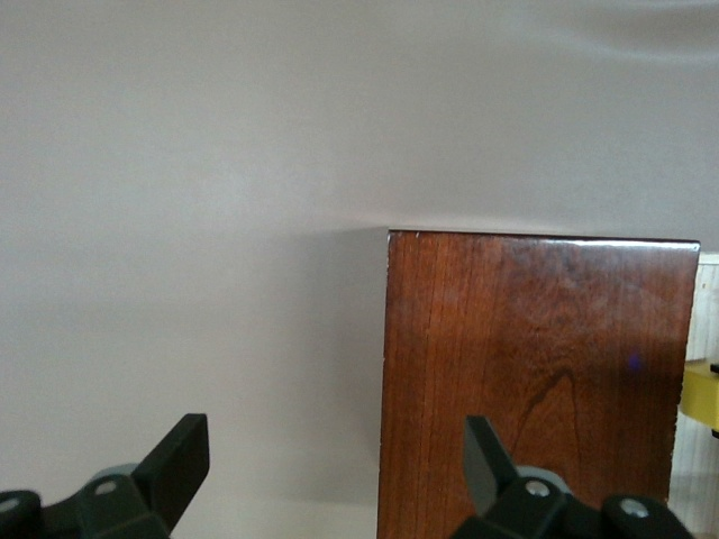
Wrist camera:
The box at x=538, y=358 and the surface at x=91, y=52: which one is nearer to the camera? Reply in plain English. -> Of the box at x=538, y=358 and the surface at x=91, y=52, the lower depth value goes to the box at x=538, y=358.
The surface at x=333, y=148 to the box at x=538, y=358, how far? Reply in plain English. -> In the real scene, the surface at x=333, y=148 and the box at x=538, y=358 are separated by 14.4 inches, point to point.
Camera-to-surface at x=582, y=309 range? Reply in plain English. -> The depth of the surface at x=582, y=309 is 14.5 inches.
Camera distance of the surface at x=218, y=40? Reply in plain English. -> From where the picture was taken, the surface at x=218, y=40 is about 22.4 inches away.
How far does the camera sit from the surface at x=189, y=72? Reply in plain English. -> From where the picture was taken, the surface at x=189, y=72 is about 22.6 inches away.
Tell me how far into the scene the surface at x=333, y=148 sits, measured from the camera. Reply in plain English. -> From the viewpoint of this photo, the surface at x=333, y=148 is 22.6 inches away.
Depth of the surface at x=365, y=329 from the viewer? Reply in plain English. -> The scene depth at the surface at x=365, y=329 is 23.6 inches.
